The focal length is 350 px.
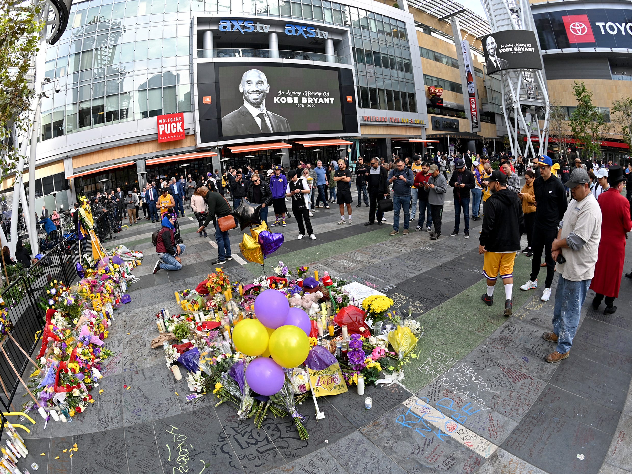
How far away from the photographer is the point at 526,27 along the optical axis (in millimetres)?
39201

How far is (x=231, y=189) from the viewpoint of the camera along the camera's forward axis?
44.2 ft

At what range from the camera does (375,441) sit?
330 centimetres

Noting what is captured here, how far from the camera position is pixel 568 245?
402 cm

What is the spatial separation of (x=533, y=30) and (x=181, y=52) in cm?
3735

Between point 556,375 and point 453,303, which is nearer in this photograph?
point 556,375

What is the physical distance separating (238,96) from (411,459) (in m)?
31.5

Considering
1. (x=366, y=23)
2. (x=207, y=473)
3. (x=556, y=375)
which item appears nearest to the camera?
(x=207, y=473)

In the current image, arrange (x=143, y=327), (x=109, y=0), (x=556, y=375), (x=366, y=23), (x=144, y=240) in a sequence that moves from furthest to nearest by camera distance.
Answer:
(x=366, y=23) → (x=109, y=0) → (x=144, y=240) → (x=143, y=327) → (x=556, y=375)

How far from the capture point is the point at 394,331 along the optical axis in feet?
15.0

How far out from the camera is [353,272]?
290 inches

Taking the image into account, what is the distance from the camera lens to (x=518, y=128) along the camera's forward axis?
51.8m

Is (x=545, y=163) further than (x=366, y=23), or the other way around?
(x=366, y=23)

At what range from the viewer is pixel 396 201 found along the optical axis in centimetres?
983

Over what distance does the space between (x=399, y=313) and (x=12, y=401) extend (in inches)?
210

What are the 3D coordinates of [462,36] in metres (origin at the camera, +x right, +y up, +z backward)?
(22.52, 30.85, -54.67)

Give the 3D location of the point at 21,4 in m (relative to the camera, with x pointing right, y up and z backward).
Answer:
(-9.21, 7.28, -11.09)

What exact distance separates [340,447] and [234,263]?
6.15 metres

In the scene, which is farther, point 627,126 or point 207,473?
point 627,126

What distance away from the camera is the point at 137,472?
3.21 meters

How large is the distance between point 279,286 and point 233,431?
2.77 metres

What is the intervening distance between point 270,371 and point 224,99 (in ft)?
98.9

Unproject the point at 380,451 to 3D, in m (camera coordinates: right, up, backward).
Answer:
(0.58, -1.93, -3.19)
